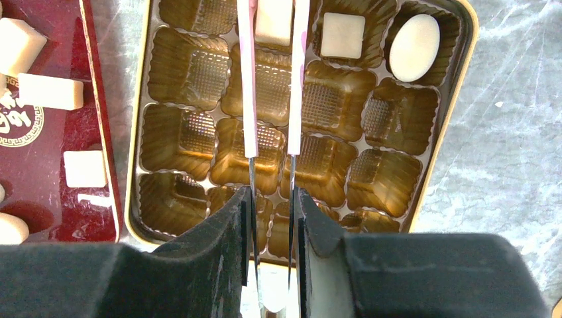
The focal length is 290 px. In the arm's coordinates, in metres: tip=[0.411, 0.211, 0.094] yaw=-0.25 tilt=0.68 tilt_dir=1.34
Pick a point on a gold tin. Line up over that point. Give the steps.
Gold tin: at (375, 117)
Going straight down, the gripper lands at: (278, 177)
Offset right in the picture ≈ 0.072 m
Offset up in the picture ≈ 0.035 m
Picture right, in the arm's axes = (cos(yaw), sin(yaw)) = (cos(-0.25), sin(-0.25)) = (0.969, -0.247)
Picture up, in the arm's axes = (-sin(yaw), cos(yaw)) = (0.247, 0.969)
Move = offset right · picture right + offset up · picture up = 0.072 · (0.969, -0.247) + 0.035 · (0.247, 0.969) = (0.078, 0.016) m
Target = tip + move = (0.411, 0.211) + (0.078, 0.016) = (0.489, 0.227) m
Distance to move = √(0.078² + 0.016²) = 0.080 m
Lined up to begin with (within 0.02 m)? 0.080 ≥ 0.02, so no
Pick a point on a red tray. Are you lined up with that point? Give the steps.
Red tray: at (63, 220)
Going straight down, the gripper lands at: (278, 177)
Offset right in the picture ≈ -0.181 m
Offset up in the picture ≈ -0.047 m
Picture right, in the arm's axes = (cos(yaw), sin(yaw)) = (cos(-0.25), sin(-0.25)) = (0.969, -0.247)
Picture up, in the arm's axes = (-sin(yaw), cos(yaw)) = (0.247, 0.969)
Move = offset right · picture right + offset up · picture up = -0.181 · (0.969, -0.247) + (-0.047) · (0.247, 0.969) = (-0.187, -0.001) m
Target = tip + move = (0.411, 0.211) + (-0.187, -0.001) = (0.224, 0.210) m
Distance to move = √((-0.187)² + (-0.001)²) = 0.187 m
Lined up (within 0.02 m)? 0.187 ≥ 0.02, so no
